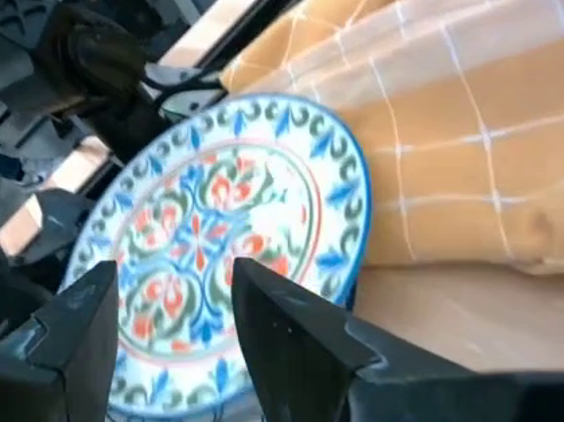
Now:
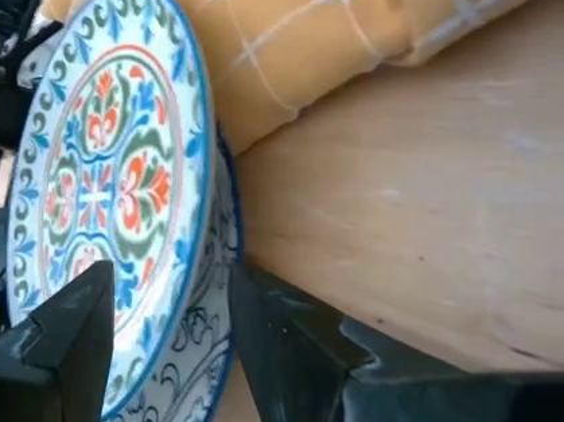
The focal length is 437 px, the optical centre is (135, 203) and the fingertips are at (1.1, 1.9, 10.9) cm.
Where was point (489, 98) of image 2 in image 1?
out of view
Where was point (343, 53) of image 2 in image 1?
[481, 240]
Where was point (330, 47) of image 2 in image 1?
[471, 232]
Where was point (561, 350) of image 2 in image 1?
out of view
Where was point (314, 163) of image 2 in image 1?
[413, 300]
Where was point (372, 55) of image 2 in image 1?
[505, 253]
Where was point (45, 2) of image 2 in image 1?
[227, 71]
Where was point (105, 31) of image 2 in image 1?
[270, 124]
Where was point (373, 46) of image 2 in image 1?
[509, 247]
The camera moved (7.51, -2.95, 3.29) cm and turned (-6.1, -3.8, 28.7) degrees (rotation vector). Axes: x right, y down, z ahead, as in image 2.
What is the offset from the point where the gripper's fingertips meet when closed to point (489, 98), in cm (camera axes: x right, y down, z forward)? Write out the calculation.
Match in image 1: out of view, so can't triangulate
Estimated depth ≈ 11.1 cm
Right of the camera = (x - centre x) · depth / focal length = (489 - 135) · 11.1 / 437 = 9.0 cm
Down from the camera = (y - centre y) · depth / focal length = (98 - 203) · 11.1 / 437 = -2.7 cm
Offset = (right, down, depth) - fingertips = (9.0, -2.7, 11.1) - (1.1, 1.9, 10.9) = (7.9, -4.6, 0.2) cm
Between the fingers? no
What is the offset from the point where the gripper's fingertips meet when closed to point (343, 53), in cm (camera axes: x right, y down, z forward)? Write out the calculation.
Match in image 1: (481, 240)
Lens distortion: small
With the camera's turn undone = (481, 240) rotated by (6.1, 3.8, -28.7) degrees = (498, 5)
Disparity in x = 498 - 343 = 155 px
Pixels from centre = 498 - 135 = 363 px
Depth = (focal length · move right - pixels from centre · move ahead) / disparity = (437 · 7.51 - 363 · 3.29) / 155 = (3281.87 - 1194.27) / 155 = 2087.6 / 155 = 13.5 cm
Right of the camera = (x - centre x) · depth / focal length = (343 - 135) · 13.5 / 437 = 6.4 cm
Down from the camera = (y - centre y) · depth / focal length = (53 - 203) · 13.5 / 437 = -4.6 cm
Offset = (right, down, depth) - fingertips = (6.4, -4.6, 13.5) - (1.1, 1.9, 10.9) = (5.3, -6.5, 2.6) cm
Between the fingers? no
